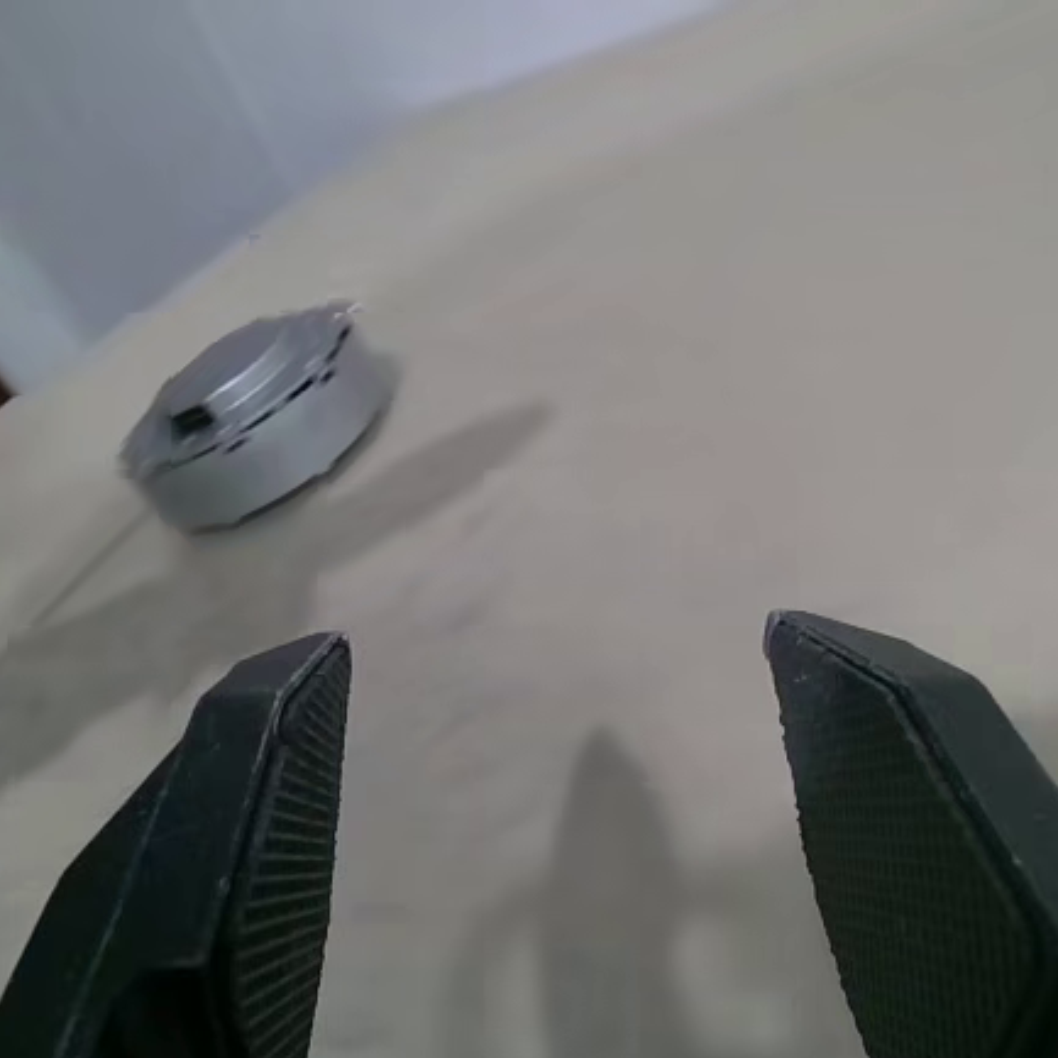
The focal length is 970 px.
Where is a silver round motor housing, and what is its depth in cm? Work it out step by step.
Position in the image: (257, 416)
Edge pixels: (139, 487), (372, 348)
Size in the image = sqrt((372 - 139)^2 + (487 - 348)^2) = 271 px
Actual size: about 9.1 cm
Distance from the camera = focal length * actual size / size in the image = 970 * 9.1 / 271 = 32.6 cm
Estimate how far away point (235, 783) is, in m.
0.07
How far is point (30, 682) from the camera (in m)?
0.31
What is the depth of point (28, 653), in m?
0.33
